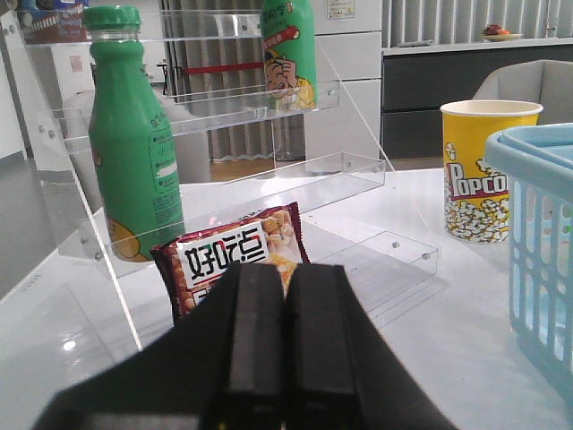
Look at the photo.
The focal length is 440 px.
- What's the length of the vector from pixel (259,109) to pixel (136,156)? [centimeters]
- Approximately 19.0 cm.
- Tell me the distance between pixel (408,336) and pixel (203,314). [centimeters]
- My estimate is 37.7 cm.
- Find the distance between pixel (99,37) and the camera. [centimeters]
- I'd say 33.5 cm.
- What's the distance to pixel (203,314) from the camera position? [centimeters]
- About 8.8 cm.
